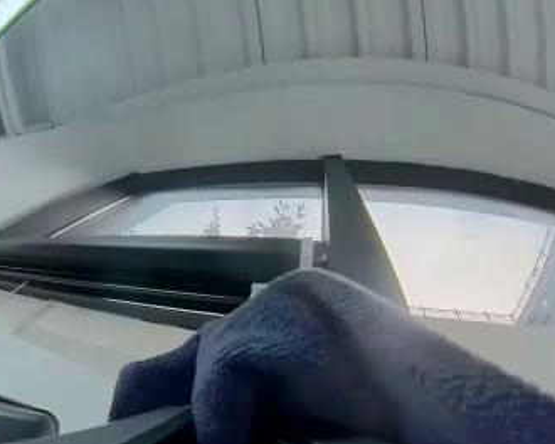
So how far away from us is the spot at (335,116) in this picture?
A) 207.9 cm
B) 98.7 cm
B) 98.7 cm
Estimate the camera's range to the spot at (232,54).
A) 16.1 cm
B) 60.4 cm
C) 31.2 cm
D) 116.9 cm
D) 116.9 cm
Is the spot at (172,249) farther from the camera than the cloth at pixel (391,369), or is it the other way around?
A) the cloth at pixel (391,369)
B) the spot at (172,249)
B) the spot at (172,249)
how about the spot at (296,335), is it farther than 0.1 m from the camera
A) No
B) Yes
A) No
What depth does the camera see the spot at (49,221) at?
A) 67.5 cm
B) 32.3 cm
A) 67.5 cm
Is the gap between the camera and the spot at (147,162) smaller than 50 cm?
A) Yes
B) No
B) No
